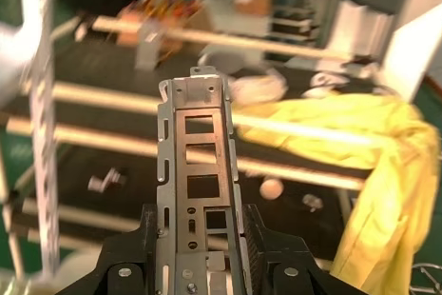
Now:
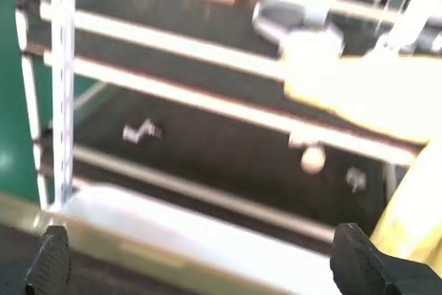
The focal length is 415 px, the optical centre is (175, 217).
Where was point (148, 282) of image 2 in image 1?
out of view
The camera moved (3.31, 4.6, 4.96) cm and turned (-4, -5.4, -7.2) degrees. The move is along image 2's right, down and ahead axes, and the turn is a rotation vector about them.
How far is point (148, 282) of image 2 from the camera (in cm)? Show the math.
Match in image 1: out of view, so can't triangulate
Depth ≈ 49.7 cm
